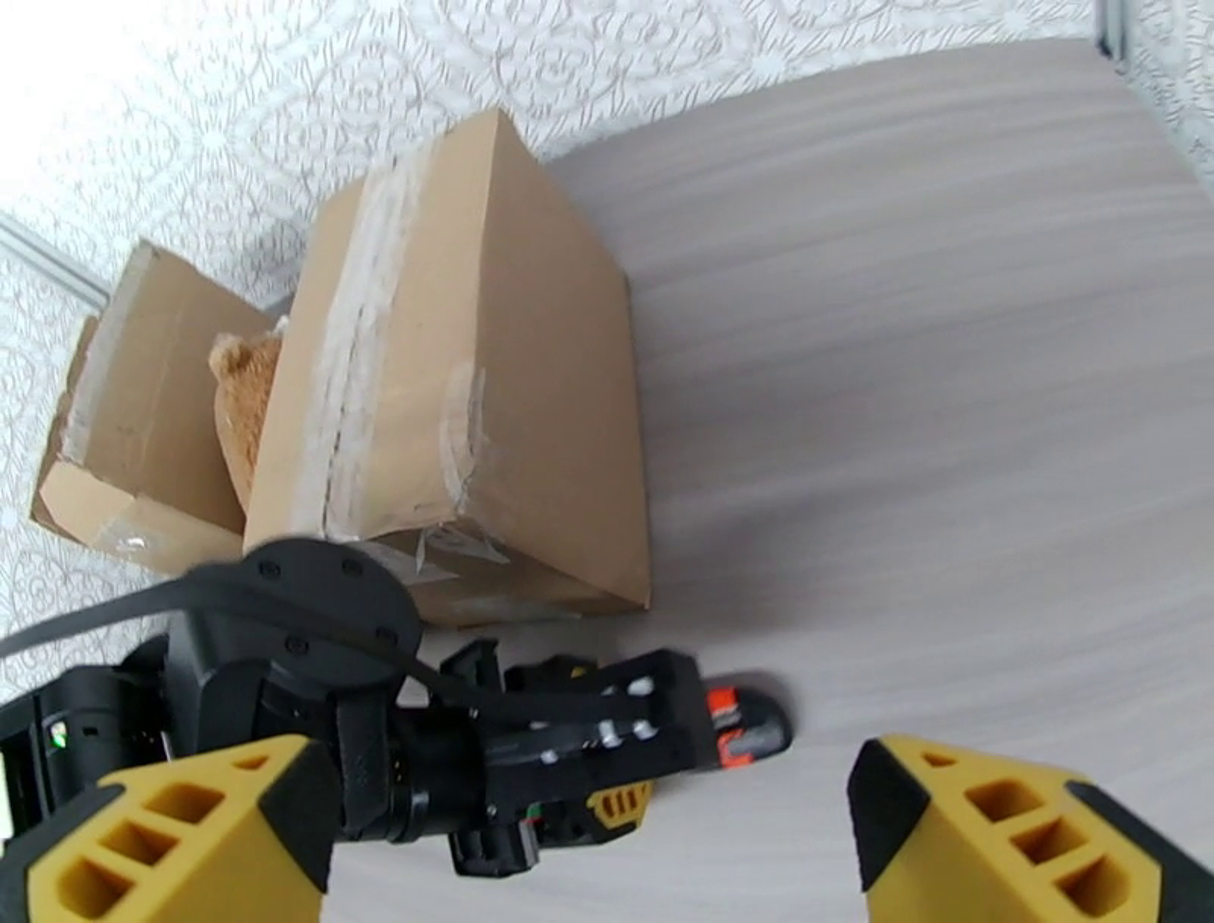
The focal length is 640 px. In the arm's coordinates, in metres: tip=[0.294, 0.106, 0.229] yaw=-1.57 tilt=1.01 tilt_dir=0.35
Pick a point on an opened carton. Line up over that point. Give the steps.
Opened carton: pixel (114, 410)
Spot straight below the gripper: (826, 742)
Error right in the picture ~ -0.395 m
Error up in the picture ~ 0.189 m
Picture right, in the arm's axes = (cos(yaw), sin(yaw)) = (cos(-1.57), sin(-1.57)) = (0.001, -1.000)
Picture up, in the arm's axes = (-sin(yaw), cos(yaw)) = (1.000, 0.001)
Move = error right * picture right + error up * picture up = -0.395 * (0.001, -1.000) + 0.189 * (1.000, 0.001) = (0.189, 0.395) m
Goal = tip + move = (0.294, 0.106) + (0.189, 0.395) = (0.483, 0.501) m
Length of the move = sqrt(0.189**2 + 0.395**2) = 0.438 m
Lined up before moving (within 0.02 m)? 0.438 >= 0.02, so no
